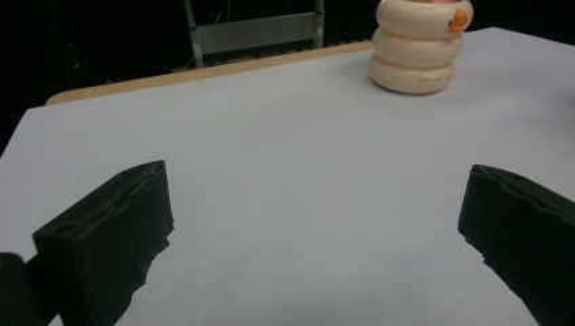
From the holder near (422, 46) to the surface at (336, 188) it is 20.1 centimeters.
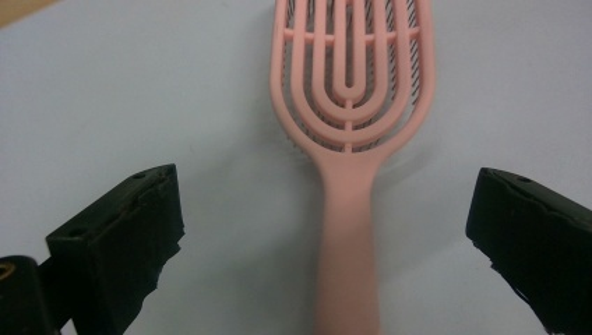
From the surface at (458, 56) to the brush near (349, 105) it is 8.3 centimeters.
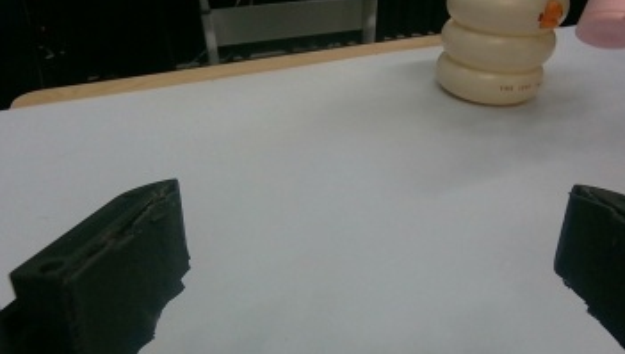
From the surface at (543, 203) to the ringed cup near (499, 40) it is 15.6 centimeters.
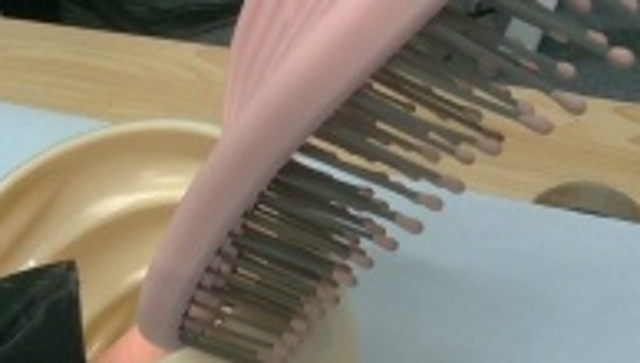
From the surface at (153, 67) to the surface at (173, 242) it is 34.5 centimeters.
